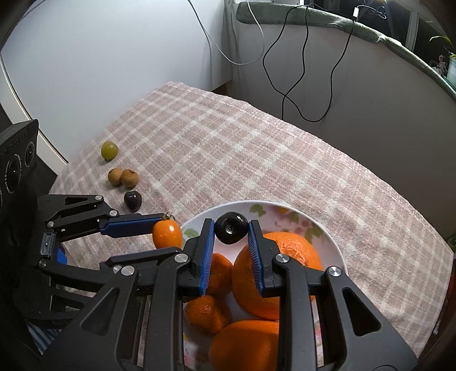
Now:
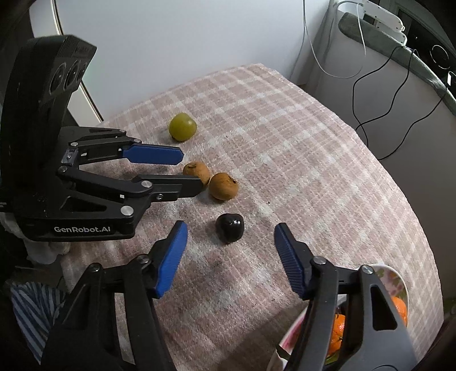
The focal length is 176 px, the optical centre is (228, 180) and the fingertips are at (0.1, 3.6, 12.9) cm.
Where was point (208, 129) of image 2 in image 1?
[126, 146]
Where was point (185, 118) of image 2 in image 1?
[107, 144]
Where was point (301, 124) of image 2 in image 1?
[190, 117]
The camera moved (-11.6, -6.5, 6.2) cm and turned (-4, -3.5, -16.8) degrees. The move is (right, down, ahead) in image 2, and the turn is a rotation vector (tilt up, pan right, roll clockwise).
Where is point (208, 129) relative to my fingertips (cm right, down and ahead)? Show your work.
Same point in image 1: (126, 146)
Lens distortion: too large to triangulate
Depth by eye ≈ 21.7 cm
Right of the camera ≈ -2.6 cm
Down from the camera ≈ -6.5 cm
Offset = (right, down, depth) − fingertips = (-2.6, -6.5, 21.7) − (0.1, 3.6, 12.9) = (-2.7, -10.1, 8.8) cm
Would closing now pinch that exact spot? no
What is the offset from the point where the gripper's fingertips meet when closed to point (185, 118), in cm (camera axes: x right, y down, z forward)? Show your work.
Same point in image 1: (107, 144)
Lens distortion: too large to triangulate
Depth by eye ≈ 19.3 cm
Right of the camera ≈ -5.1 cm
Down from the camera ≈ -7.2 cm
Offset = (right, down, depth) − fingertips = (-5.1, -7.2, 19.3) − (0.1, 3.6, 12.9) = (-5.2, -10.8, 6.4) cm
Would closing now pinch that exact spot? no
